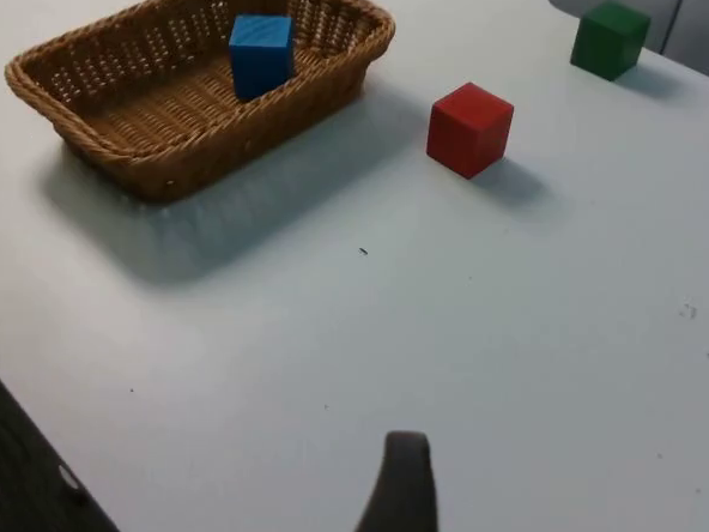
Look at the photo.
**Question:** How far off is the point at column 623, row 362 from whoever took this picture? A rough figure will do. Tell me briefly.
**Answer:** It's 0.48 m away.

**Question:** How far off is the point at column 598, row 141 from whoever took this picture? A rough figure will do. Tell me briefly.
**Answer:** It's 0.66 m away.

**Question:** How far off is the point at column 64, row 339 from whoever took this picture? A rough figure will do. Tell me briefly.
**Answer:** It's 0.49 m away.

